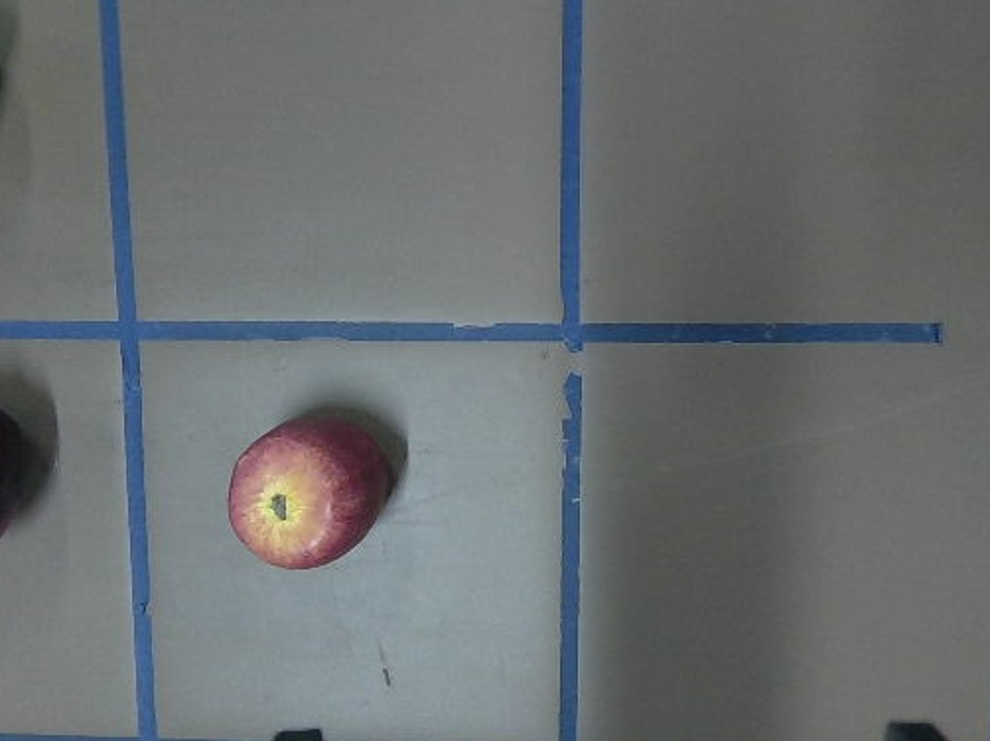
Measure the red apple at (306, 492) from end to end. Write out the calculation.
True size ≈ 8.2 cm
Endpoints: (238, 538), (378, 445)
Size in pixels = sqrt((378 - 238)^2 + (538 - 445)^2) = 168 px
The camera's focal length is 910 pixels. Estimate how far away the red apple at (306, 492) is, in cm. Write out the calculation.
Depth = focal length * true size / size in pixels = 910 * 8.2 / 168 = 44.4 cm
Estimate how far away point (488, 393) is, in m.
0.49
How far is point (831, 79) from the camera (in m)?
0.46
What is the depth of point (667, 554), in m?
0.50
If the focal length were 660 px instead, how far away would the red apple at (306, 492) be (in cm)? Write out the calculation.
Depth = focal length * true size / size in pixels = 660 * 8.2 / 168 = 32.2 cm
